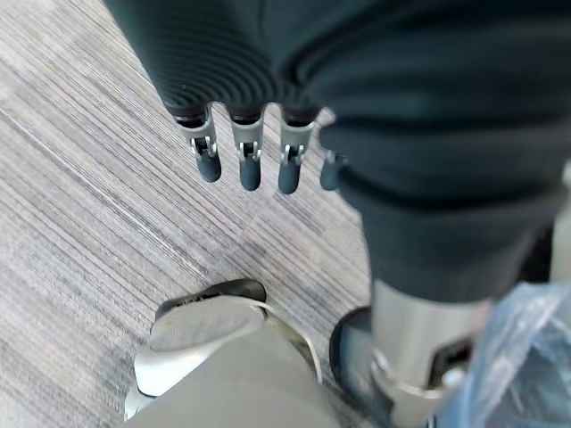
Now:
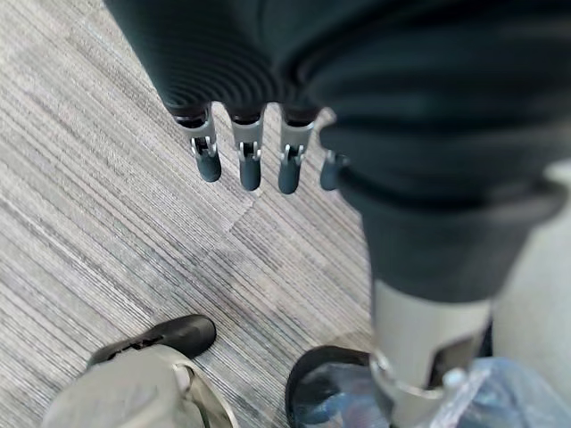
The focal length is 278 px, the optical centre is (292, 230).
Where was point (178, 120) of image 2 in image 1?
on the gripper
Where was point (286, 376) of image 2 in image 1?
[331, 332]
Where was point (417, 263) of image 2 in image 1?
on the gripper
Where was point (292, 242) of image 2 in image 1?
[332, 206]
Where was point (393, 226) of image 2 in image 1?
on the gripper
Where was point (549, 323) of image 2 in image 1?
out of view
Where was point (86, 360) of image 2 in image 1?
[155, 311]
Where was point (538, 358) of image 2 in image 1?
out of view
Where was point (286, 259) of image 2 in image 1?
[327, 222]
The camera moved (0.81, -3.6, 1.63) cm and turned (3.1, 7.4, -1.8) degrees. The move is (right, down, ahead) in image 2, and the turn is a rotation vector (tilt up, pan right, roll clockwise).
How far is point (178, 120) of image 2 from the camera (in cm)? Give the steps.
Same point in image 1: it moves with the camera, so can't triangulate
Depth ≈ 12.9 cm
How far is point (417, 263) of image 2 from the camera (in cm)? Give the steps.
Same point in image 1: it moves with the camera, so can't triangulate
Depth ≈ 6.3 cm
